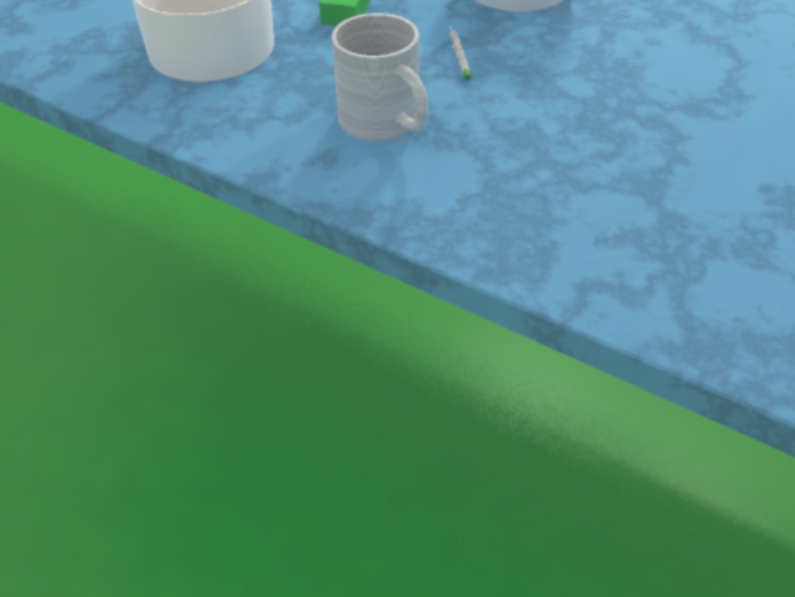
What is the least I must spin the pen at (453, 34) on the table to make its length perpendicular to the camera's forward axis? 83 deg
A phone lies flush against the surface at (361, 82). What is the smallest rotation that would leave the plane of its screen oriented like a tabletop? 90 deg
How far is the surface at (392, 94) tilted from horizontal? 90 deg
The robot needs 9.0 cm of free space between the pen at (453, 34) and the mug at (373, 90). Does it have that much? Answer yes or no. no
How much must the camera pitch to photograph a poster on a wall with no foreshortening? 47 deg
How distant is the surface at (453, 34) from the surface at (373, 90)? 18.7 cm
